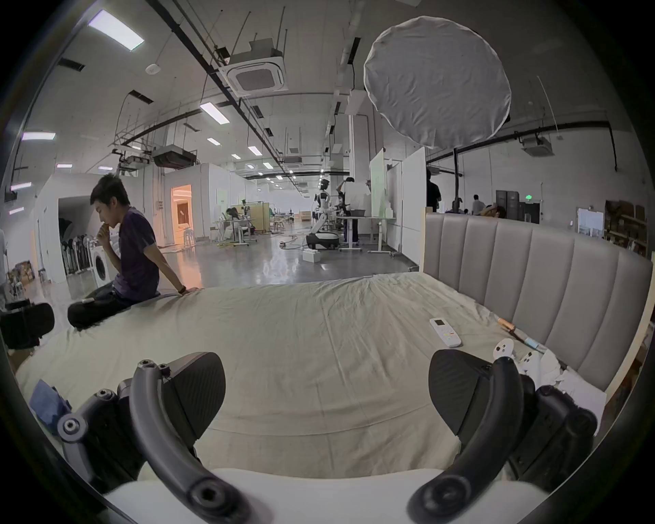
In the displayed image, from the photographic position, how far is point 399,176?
325.5 centimetres

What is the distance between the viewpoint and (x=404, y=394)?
1.060 feet

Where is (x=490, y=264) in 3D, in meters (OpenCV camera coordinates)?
(0.617, 0.008, 0.563)

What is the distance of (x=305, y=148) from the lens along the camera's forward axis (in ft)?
19.930

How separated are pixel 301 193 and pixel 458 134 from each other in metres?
5.724

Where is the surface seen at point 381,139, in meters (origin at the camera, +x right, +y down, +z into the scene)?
(1.648, -3.766, 5.038)

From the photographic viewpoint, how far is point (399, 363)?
1.362 feet

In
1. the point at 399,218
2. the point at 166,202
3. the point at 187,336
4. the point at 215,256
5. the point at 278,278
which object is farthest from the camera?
the point at 166,202

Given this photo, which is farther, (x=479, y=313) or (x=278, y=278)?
(x=278, y=278)

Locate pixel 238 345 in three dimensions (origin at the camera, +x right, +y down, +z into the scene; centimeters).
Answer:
(-25.9, 24.1, 49.4)

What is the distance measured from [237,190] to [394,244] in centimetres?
531.9

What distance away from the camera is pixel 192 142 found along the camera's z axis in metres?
4.762

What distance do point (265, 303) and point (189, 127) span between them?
6.857 metres

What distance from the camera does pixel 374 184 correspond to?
4.156 meters

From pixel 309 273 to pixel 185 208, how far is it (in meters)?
5.664

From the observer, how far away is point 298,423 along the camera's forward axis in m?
0.272

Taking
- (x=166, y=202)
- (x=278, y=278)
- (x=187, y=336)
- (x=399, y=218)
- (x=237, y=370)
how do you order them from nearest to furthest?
(x=237, y=370) → (x=187, y=336) → (x=278, y=278) → (x=399, y=218) → (x=166, y=202)

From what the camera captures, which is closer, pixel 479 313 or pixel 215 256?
pixel 479 313

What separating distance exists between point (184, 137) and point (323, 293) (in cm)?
724.9

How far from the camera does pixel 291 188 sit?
609.9cm

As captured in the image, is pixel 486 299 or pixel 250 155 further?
pixel 250 155

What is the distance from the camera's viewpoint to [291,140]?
5.891m

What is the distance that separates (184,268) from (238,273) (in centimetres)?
147.0
